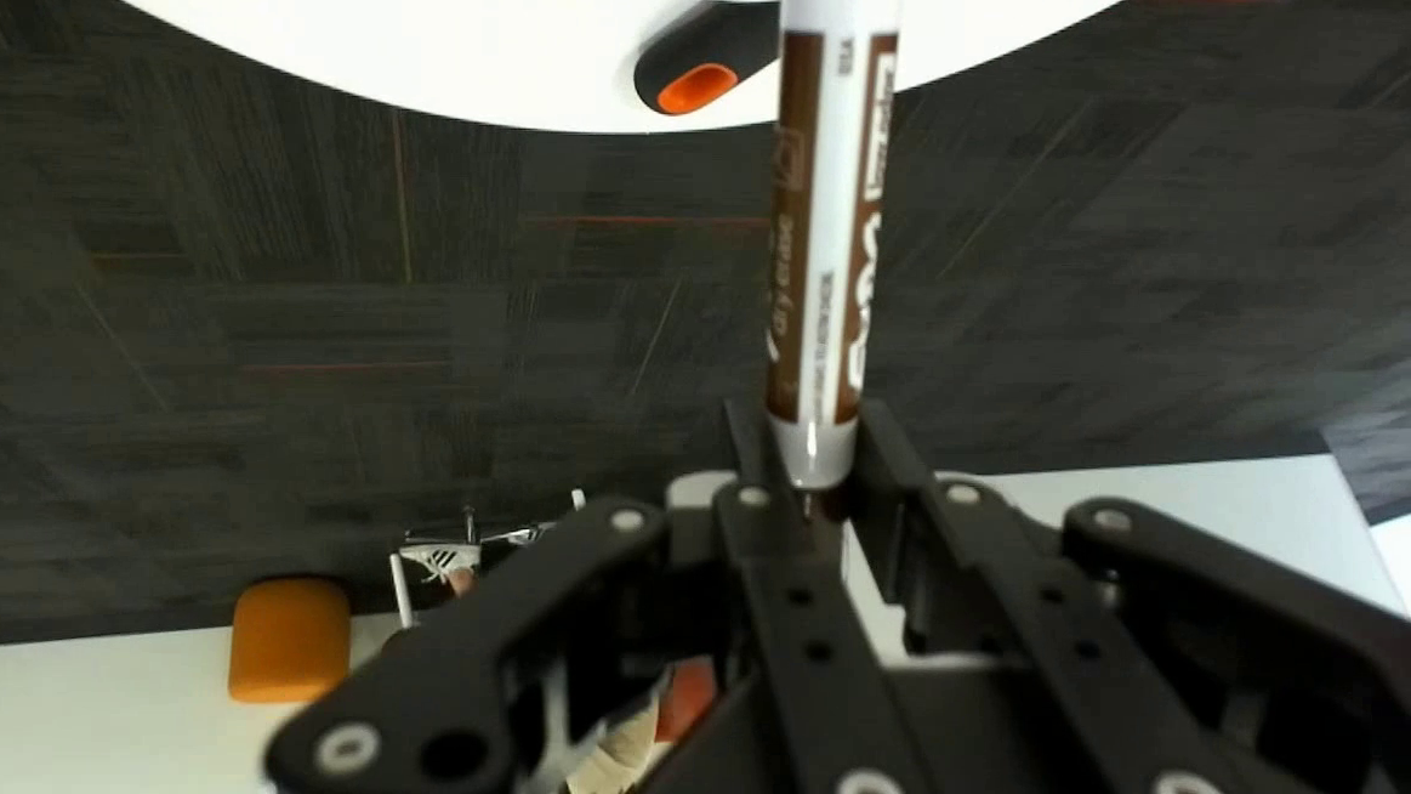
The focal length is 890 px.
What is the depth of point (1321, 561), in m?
3.97
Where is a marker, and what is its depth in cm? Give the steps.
Pixel: (809, 397)
Edges: (773, 197), (880, 206)
Apparent span = √((880 - 773)² + (206 - 197)²) = 107 px
Actual span ≈ 1.6 cm
Distance = focal length · actual span / apparent span = 890 · 1.6 / 107 = 13.3 cm
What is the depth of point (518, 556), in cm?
11.2
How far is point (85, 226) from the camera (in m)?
1.53
